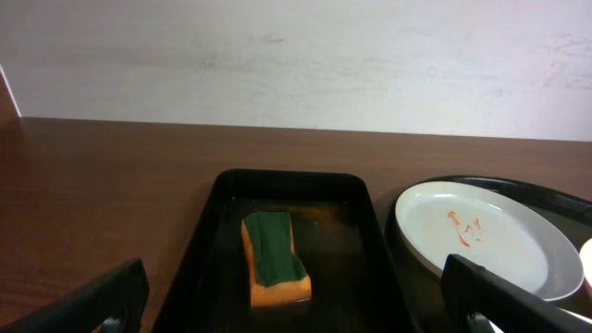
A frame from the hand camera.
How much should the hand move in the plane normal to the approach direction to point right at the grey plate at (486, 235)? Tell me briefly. Go 233 mm right and 163 mm down.
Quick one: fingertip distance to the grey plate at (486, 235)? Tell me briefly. It measures 360 mm.
